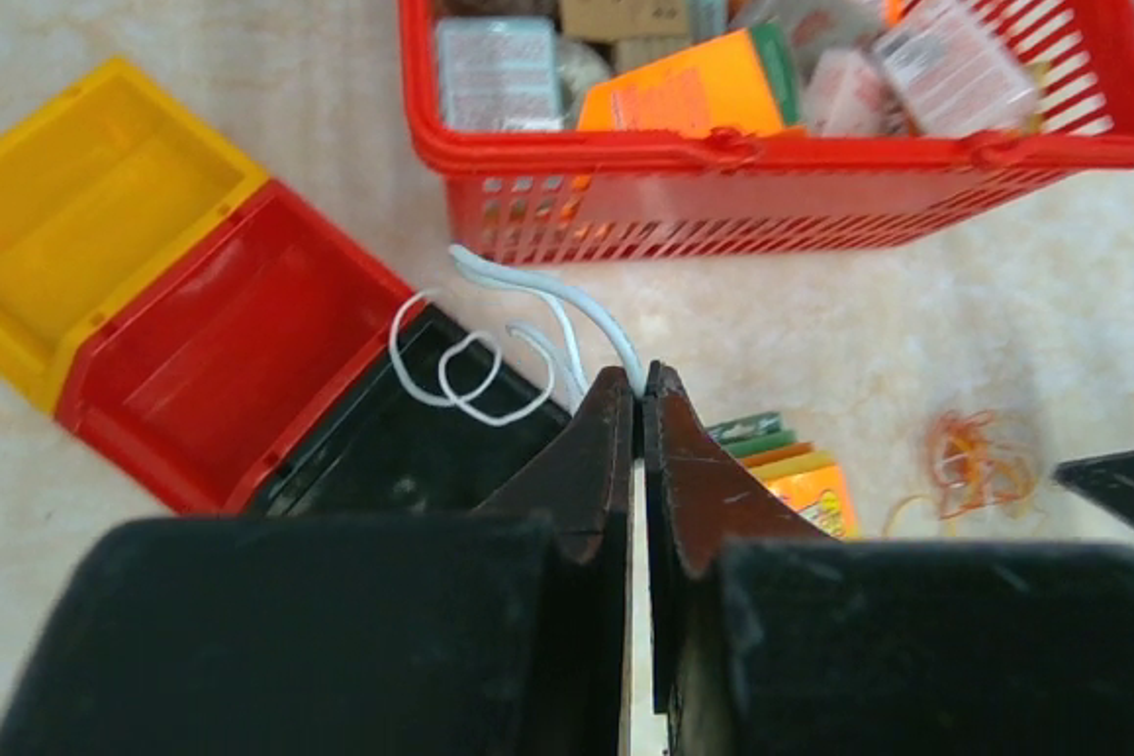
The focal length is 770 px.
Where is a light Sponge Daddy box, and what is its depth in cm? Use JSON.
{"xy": [737, 79], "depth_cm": 41.6}
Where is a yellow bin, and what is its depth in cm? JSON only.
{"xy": [114, 179], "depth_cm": 50.1}
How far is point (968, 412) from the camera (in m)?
0.633
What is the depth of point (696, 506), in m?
0.081
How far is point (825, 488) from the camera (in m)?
0.504
